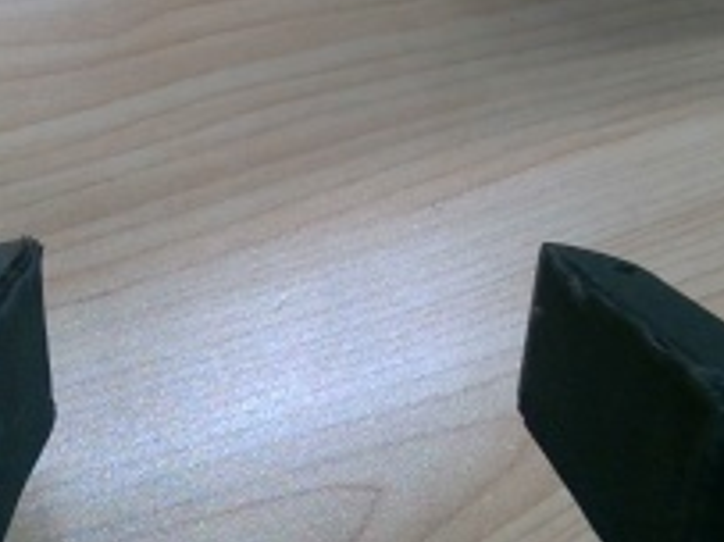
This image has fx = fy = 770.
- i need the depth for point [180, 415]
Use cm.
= 13.5
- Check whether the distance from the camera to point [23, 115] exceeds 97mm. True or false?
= true
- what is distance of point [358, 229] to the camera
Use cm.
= 17.4
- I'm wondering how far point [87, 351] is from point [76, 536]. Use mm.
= 34
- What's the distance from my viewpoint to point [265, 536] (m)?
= 0.129
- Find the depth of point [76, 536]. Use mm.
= 117
